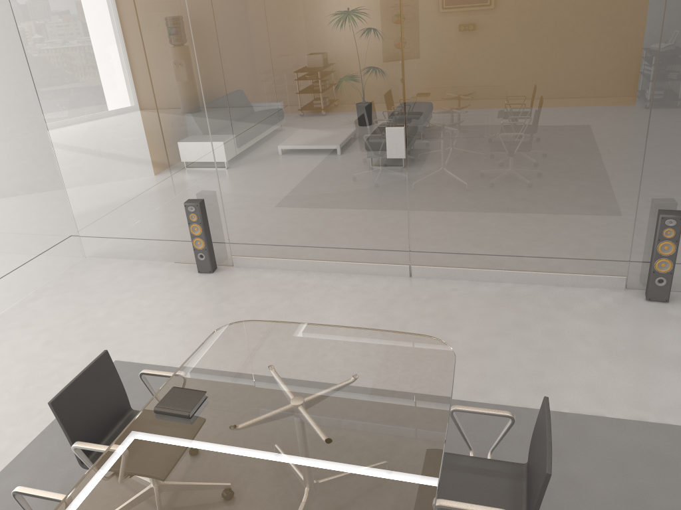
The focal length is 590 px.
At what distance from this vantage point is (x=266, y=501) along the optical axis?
7.02ft

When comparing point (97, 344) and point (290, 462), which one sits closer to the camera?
point (290, 462)

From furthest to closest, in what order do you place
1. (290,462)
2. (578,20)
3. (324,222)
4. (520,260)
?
(324,222) → (520,260) → (578,20) → (290,462)

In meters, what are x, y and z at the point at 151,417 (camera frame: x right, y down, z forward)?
(-0.84, 0.72, 2.62)

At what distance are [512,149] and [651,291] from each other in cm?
149

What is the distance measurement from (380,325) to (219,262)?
6.41 feet

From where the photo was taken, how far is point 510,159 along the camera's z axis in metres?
4.48

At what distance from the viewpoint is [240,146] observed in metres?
5.07

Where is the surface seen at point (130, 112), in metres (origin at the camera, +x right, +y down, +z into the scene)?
(-1.86, -1.27, 5.24)

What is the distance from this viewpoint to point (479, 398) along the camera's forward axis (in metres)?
3.65

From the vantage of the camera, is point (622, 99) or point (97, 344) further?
point (97, 344)

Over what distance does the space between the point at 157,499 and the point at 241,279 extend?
3.28 m

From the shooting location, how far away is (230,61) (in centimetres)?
476

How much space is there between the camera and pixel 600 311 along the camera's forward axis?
4.41 metres

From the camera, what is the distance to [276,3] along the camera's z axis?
4.46 metres

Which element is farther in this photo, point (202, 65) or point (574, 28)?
point (202, 65)

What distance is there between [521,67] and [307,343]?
2.56 meters

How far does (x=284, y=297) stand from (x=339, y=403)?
247 centimetres

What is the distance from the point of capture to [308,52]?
4.55 m

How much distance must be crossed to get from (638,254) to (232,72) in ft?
11.5

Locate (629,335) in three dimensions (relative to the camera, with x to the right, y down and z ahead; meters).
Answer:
(2.01, 0.56, 4.11)

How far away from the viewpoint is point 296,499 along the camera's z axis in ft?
7.02

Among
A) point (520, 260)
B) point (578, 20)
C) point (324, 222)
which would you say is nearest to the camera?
point (578, 20)
